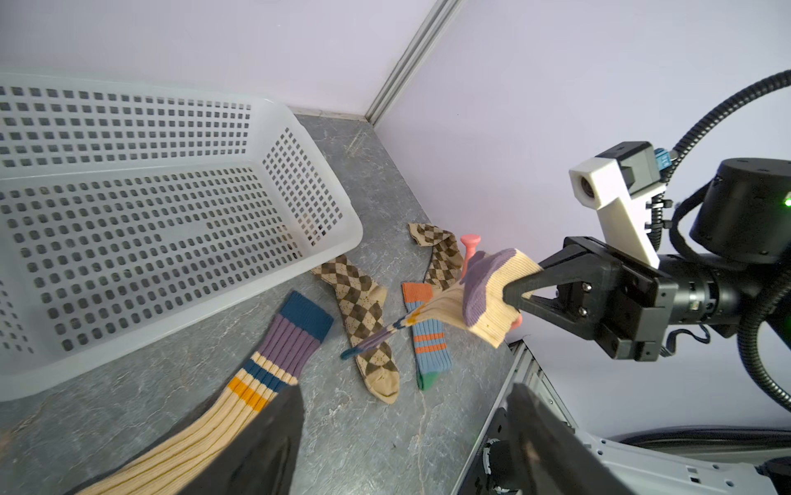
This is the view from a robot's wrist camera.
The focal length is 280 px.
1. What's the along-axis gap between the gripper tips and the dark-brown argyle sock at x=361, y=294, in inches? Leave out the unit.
12.7
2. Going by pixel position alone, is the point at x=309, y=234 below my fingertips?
No
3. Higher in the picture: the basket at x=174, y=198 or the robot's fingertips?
The basket at x=174, y=198
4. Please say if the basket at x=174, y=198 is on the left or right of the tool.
left
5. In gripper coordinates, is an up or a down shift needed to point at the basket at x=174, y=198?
down
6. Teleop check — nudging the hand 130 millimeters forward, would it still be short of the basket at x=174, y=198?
Yes
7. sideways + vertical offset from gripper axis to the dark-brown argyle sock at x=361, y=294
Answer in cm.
6.4 left; 19.7 down
